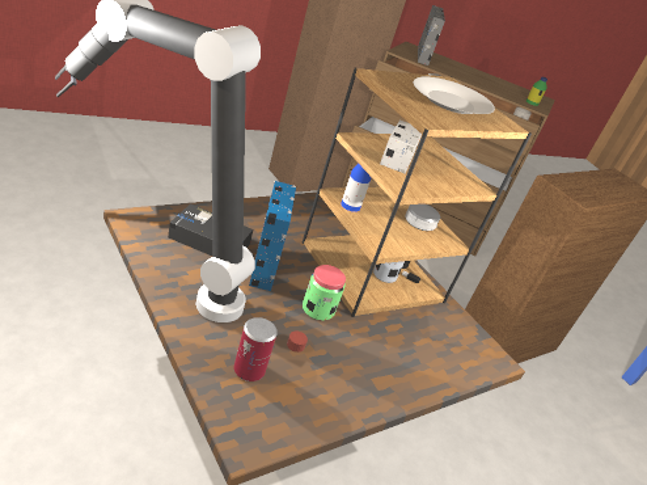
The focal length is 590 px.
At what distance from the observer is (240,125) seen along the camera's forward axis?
1096 millimetres

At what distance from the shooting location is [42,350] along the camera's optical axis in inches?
75.24

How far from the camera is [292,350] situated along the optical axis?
128.4 centimetres

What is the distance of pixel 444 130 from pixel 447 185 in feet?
0.687

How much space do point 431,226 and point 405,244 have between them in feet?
0.365

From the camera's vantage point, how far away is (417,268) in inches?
65.01

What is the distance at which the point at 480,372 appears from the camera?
4.562 feet

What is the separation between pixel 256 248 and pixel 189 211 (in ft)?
0.649

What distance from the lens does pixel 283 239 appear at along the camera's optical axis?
1339 mm

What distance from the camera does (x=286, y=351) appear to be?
127.8 centimetres

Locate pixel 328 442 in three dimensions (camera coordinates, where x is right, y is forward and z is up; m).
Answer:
(0.009, 1.117, -0.380)

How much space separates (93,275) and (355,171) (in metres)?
1.304

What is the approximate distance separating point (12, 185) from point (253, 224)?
151.7cm

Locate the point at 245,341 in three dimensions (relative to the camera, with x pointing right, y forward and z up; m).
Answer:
(-0.150, 1.130, -0.191)

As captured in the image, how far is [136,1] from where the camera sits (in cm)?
121.1

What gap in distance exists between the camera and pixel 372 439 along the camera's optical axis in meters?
1.979

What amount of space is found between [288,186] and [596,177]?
133.1 cm

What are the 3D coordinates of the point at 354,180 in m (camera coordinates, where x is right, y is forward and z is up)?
(0.075, 1.436, 0.152)
